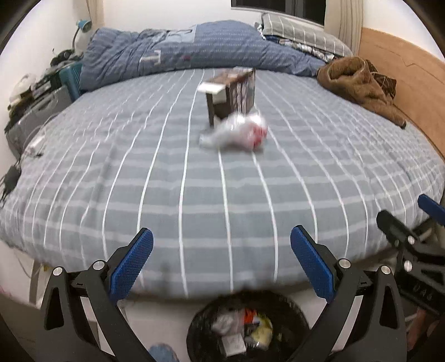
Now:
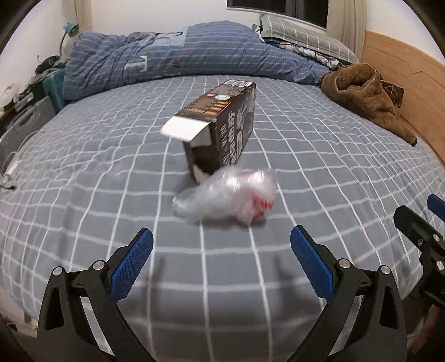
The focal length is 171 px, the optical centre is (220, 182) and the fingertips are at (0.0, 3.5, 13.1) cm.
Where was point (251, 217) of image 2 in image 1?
[253, 143]
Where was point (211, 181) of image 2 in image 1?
[226, 119]
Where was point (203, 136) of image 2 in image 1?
[222, 94]
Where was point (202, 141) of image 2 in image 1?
[221, 98]
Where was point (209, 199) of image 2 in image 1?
[225, 130]
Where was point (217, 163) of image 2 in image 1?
[229, 113]
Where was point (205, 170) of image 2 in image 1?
[221, 117]
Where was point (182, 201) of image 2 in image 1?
[206, 134]
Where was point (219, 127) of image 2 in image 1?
[231, 91]
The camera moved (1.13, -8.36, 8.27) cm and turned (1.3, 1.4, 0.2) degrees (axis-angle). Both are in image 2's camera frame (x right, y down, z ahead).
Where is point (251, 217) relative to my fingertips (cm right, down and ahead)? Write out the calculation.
Same point in image 1: (253, 143)
Lens distortion: small
Corrected for the turn = (253, 143) rotated by (-1.3, -1.4, -0.2) degrees = (248, 147)
Shift in y = 147 − 217 = -70 px
Pixels from centre = 147 − 182 = -35 px
Depth = (focal length × move down − pixels from centre × move ahead) / shift = (171 × (-8.36) − (-35) × 8.27) / (-70) = (-1429.56 − (-289.45)) / (-70) = -1140.11 / (-70) = 16.3 cm
Right of the camera = (x − centre x) × depth / focal length = (251 − 220) × 16.3 / 171 = 3.0 cm
Down from the camera = (y − centre y) × depth / focal length = (217 − 182) × 16.3 / 171 = 3.3 cm
Offset = (right, down, depth) − fingertips = (3.0, 3.3, 16.3) − (0.0, 3.5, 13.1) = (3.0, -0.2, 3.2) cm
Between the fingers? no
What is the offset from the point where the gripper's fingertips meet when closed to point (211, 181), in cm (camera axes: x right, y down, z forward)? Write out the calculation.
Same point in image 1: (226, 119)
Lens distortion: small
Corrected for the turn = (226, 119) rotated by (-1.3, -1.4, -0.2) degrees = (222, 123)
Shift in y = 123 − 181 = -58 px
Pixels from centre = 123 − 182 = -59 px
Depth = (focal length × move down − pixels from centre × move ahead) / shift = (171 × (-8.36) − (-59) × 8.27) / (-58) = (-1429.56 − (-487.93)) / (-58) = -941.63 / (-58) = 16.2 cm
Right of the camera = (x − centre x) × depth / focal length = (211 − 220) × 16.2 / 171 = -0.9 cm
Down from the camera = (y − centre y) × depth / focal length = (181 − 182) × 16.2 / 171 = -0.1 cm
Offset = (right, down, depth) − fingertips = (-0.9, -0.1, 16.2) − (0.0, 3.5, 13.1) = (-0.9, -3.6, 3.1) cm
Between the fingers? no
